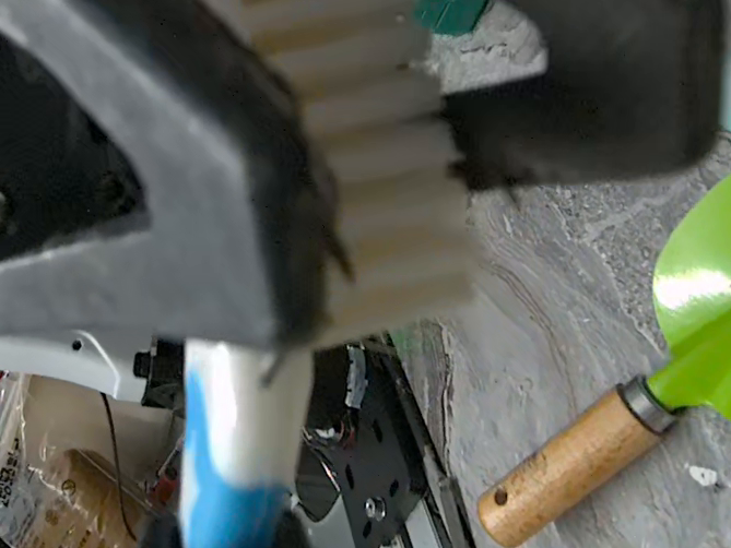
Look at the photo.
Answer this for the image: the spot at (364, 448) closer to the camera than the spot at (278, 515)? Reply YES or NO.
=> NO.
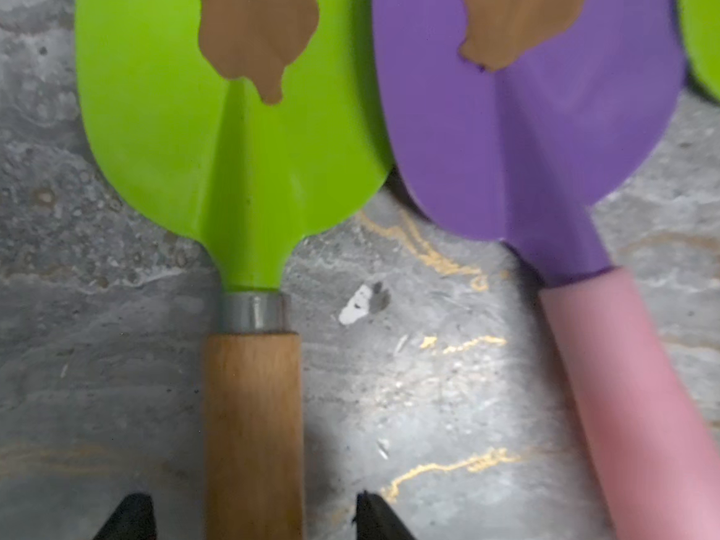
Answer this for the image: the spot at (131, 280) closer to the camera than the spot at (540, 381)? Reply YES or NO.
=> YES.
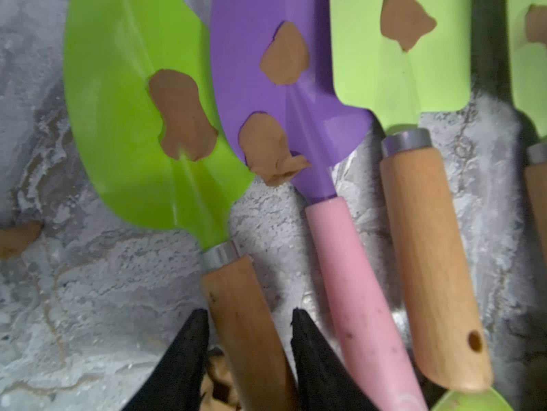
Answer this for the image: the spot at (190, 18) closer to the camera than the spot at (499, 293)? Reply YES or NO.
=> YES.
